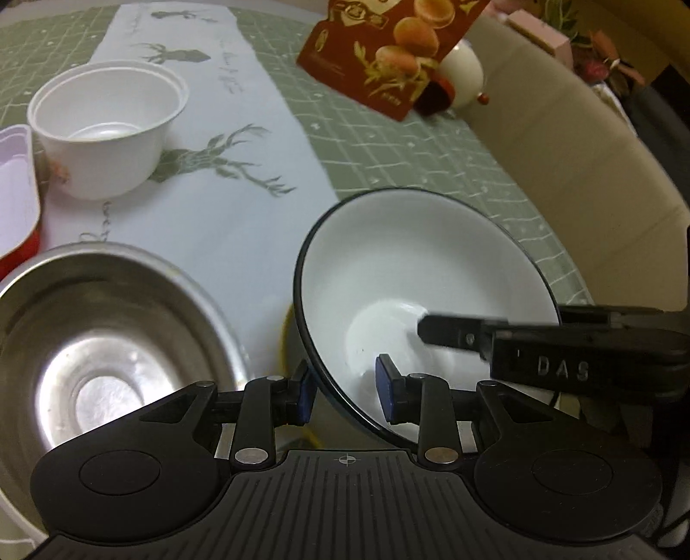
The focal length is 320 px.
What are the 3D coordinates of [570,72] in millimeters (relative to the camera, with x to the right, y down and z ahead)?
(555, -523, 518)

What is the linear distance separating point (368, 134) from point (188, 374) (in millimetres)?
428

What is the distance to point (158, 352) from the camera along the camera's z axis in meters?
0.173

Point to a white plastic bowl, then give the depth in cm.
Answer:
(108, 125), 24.4 cm

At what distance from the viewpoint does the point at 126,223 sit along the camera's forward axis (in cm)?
21.4

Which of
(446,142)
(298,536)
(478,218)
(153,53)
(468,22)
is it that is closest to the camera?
(298,536)

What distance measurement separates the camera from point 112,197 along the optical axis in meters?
0.216

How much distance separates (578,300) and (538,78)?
0.544 meters

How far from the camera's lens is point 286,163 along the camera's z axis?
0.334 m

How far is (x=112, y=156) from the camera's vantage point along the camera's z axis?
174 millimetres

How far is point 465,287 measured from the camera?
18.4 cm

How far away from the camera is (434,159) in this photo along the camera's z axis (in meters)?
0.521

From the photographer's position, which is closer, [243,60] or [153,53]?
[153,53]

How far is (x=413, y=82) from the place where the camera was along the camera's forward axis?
1.666ft

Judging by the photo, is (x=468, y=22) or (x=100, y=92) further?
(x=468, y=22)

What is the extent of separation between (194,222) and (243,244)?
0.047 meters

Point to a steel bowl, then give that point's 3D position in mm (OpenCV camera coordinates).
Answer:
[95, 345], at (-159, 39, 156)

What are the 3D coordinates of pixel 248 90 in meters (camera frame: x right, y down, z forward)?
(-0.140, -0.277, 0.387)

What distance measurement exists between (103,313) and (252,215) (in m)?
0.157
